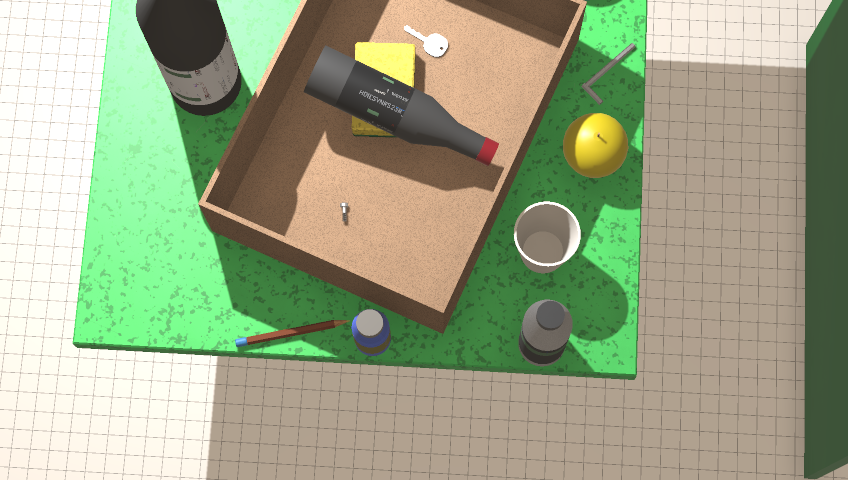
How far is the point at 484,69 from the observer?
2036 millimetres

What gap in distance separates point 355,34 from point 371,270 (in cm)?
29.6

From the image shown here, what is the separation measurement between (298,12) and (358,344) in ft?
1.268

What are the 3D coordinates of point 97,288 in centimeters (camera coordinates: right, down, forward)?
(-38.3, 5.7, 197.6)

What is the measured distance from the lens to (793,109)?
286.3 cm

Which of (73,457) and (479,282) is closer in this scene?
(479,282)

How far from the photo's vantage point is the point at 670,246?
110.46 inches

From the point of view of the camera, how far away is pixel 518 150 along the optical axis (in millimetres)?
1888

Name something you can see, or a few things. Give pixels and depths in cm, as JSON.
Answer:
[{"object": "pencil", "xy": [289, 332], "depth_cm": 195.2}]

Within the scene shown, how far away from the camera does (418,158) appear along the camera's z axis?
79.08 inches

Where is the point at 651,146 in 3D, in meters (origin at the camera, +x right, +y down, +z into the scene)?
(0.385, -0.158, 2.849)

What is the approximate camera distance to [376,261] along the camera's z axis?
6.490 ft

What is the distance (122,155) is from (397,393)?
87.3 cm

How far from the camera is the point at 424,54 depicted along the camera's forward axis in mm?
2041

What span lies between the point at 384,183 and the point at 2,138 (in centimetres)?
109.6

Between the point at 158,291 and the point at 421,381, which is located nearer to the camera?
the point at 158,291

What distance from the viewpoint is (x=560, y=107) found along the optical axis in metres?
2.026

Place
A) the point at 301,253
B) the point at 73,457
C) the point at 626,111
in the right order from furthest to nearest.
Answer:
the point at 73,457 → the point at 626,111 → the point at 301,253
